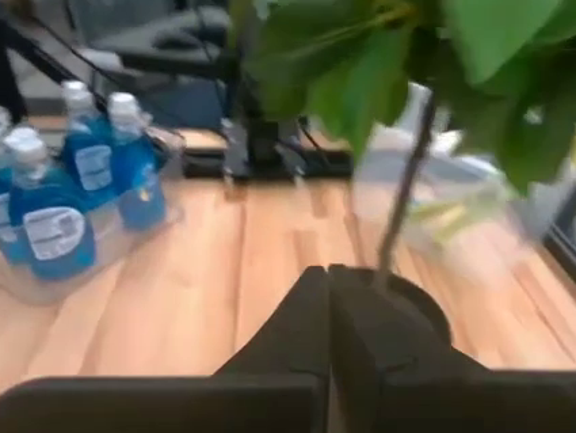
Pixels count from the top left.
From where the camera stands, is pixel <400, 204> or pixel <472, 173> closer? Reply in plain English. Of pixel <400, 204> and pixel <472, 173>, the shallower in depth is pixel <400, 204>.
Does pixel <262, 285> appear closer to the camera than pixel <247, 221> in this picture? yes
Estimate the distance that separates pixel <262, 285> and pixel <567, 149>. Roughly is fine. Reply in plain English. Going straight from pixel <262, 285> to pixel <567, 149> covers 38 cm.
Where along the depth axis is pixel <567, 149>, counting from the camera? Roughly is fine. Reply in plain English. Along the camera's viewing axis, pixel <567, 149> is 14 cm out.
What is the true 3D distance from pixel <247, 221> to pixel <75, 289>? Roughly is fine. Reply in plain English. The actual distance between pixel <247, 221> and pixel <75, 289> is close to 22 cm.
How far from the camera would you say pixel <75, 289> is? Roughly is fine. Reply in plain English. Along the camera's viewing axis, pixel <75, 289> is 48 cm out.
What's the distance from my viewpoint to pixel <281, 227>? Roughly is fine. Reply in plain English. Pixel <281, 227> sits 59 cm from the camera.
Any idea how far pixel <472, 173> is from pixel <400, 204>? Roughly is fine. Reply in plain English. Between pixel <472, 173> and pixel <400, 204>, the distance is 22 cm.
